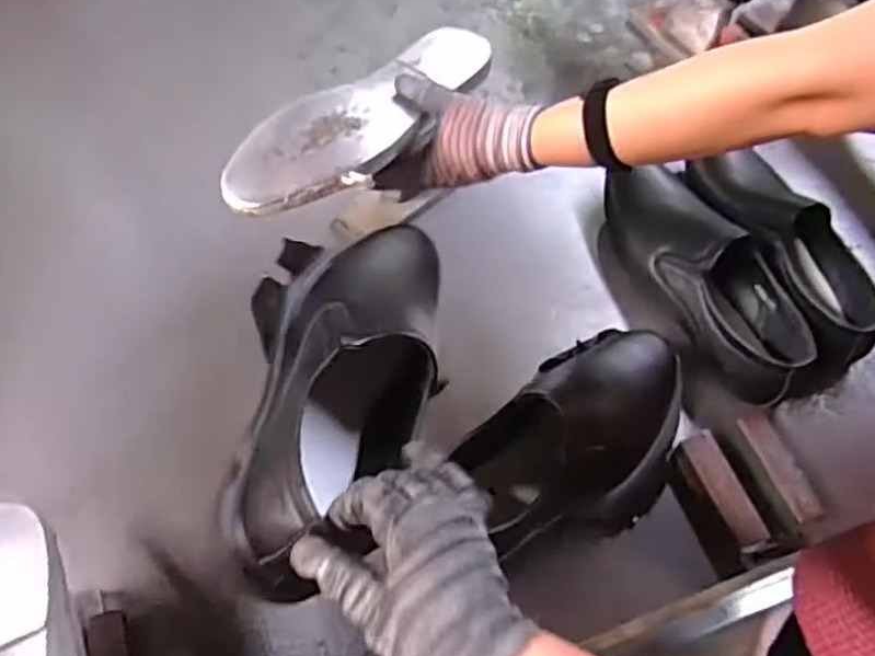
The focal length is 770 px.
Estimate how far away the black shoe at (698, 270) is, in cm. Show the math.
Opposite edges: (612, 173), (789, 390)
Real size across the line of sight ~ 27.8 cm
Size in the image = sqrt((789 - 612)**2 + (390 - 173)**2) = 280 px
Depth = focal length * real size / size in the image = 770 * 27.8 / 280 = 76.5 cm
